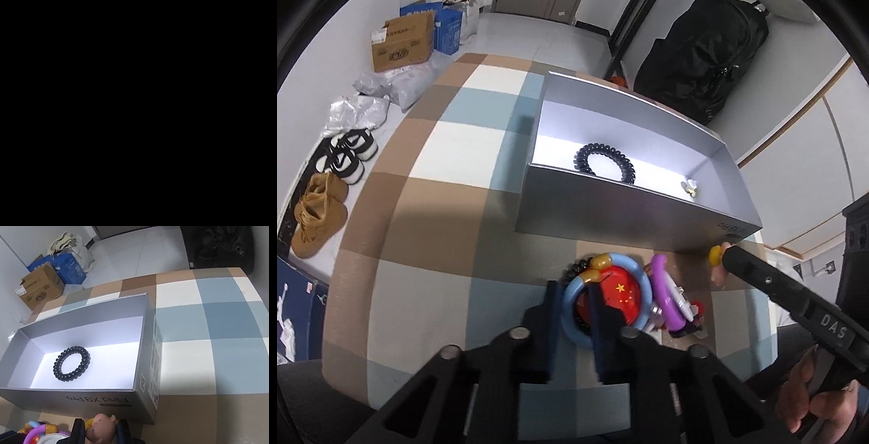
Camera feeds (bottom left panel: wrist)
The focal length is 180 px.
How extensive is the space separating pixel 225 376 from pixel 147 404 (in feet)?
0.28

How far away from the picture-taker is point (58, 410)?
153 mm

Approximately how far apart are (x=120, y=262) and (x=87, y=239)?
110.6 centimetres

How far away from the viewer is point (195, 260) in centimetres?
46.2

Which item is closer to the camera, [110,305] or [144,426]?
[144,426]

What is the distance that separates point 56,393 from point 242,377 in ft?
0.53

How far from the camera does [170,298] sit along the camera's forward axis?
0.25 metres

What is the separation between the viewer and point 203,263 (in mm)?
442

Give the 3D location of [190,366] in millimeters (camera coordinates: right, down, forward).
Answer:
(55, 28, 168)

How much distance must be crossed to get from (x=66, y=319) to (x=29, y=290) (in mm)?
1052

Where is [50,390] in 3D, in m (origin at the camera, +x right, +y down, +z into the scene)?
(-0.061, 0.039, 0.115)

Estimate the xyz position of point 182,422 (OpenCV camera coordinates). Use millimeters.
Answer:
(43, 70, 133)

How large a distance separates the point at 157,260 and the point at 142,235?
34.92 inches

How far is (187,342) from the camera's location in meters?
0.19

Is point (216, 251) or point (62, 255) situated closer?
point (216, 251)

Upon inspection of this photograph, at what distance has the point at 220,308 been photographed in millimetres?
210

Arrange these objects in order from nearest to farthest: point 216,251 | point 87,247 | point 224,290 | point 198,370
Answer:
1. point 198,370
2. point 224,290
3. point 216,251
4. point 87,247

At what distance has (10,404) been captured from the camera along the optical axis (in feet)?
0.67

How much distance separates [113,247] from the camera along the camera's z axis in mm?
1875

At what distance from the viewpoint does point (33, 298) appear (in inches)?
41.57

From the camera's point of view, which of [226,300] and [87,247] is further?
[87,247]

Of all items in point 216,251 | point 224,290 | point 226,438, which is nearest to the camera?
point 226,438

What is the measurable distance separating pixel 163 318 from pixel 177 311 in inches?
0.83
